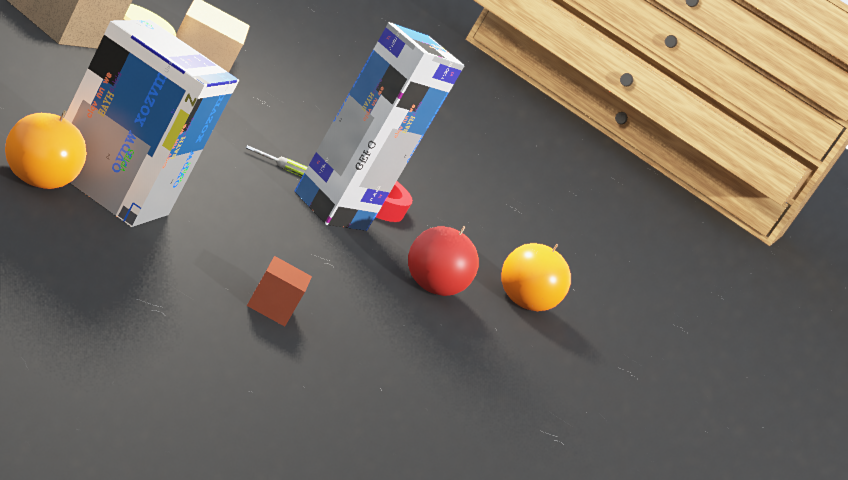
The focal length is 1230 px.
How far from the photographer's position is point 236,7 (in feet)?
6.569

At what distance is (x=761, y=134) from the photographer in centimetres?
279.7

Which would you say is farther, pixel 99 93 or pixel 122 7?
pixel 122 7

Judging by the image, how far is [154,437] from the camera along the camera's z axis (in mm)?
864

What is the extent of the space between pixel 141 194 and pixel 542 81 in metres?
1.763

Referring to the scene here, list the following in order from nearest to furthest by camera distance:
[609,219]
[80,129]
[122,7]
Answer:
1. [80,129]
2. [122,7]
3. [609,219]

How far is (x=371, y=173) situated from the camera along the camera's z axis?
4.518ft

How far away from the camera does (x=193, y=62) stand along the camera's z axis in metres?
1.113

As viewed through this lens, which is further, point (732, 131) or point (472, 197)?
point (732, 131)

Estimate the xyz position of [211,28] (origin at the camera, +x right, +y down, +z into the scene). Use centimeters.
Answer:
(-27.6, -27.5, 160.4)

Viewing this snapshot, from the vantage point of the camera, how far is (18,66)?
1312mm

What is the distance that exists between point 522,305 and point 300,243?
0.309 metres

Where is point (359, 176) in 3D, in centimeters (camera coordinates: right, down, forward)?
(-7.1, -7.0, 136.8)

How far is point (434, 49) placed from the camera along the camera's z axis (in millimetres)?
1352

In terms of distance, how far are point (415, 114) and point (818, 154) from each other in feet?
4.751

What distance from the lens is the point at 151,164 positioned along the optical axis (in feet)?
3.631

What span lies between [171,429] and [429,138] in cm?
110.5

